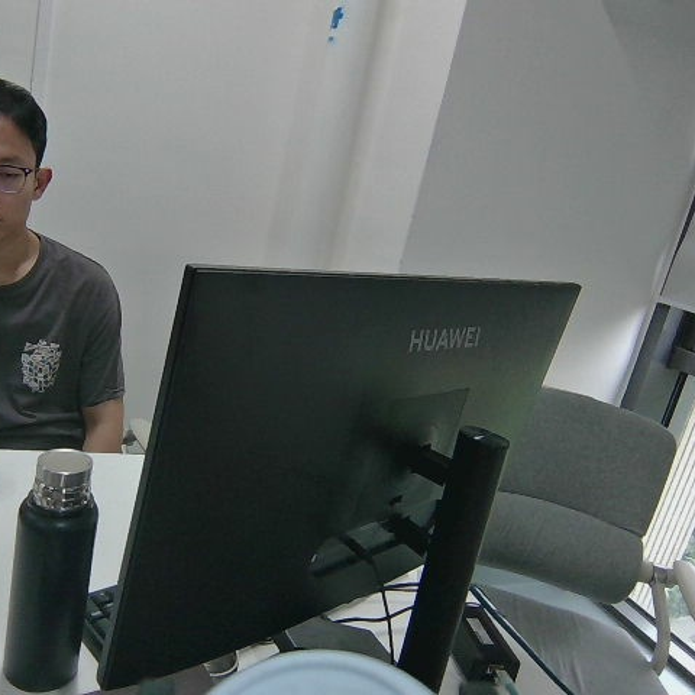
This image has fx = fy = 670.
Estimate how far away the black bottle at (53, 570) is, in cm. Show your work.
Actual span ≈ 6.6 cm
Edge pixels: (14, 566), (88, 575)
Apparent span = √((88 - 14)² + (575 - 566)²) = 75 px
Distance from the camera = focal length · actual span / apparent span = 670 · 6.6 / 75 = 59.0 cm
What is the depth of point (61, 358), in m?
1.27
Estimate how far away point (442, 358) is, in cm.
56.7
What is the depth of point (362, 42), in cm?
190.7
